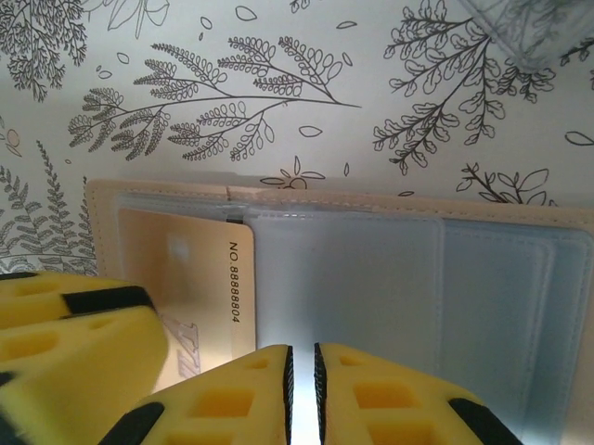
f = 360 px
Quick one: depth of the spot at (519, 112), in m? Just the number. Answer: 0.079
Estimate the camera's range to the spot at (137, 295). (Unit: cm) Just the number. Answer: 10.8
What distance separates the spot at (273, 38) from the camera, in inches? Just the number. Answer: 3.8
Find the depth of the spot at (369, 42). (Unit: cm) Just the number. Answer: 8.8
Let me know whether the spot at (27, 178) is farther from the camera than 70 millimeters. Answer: yes
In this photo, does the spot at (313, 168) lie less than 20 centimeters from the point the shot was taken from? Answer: yes
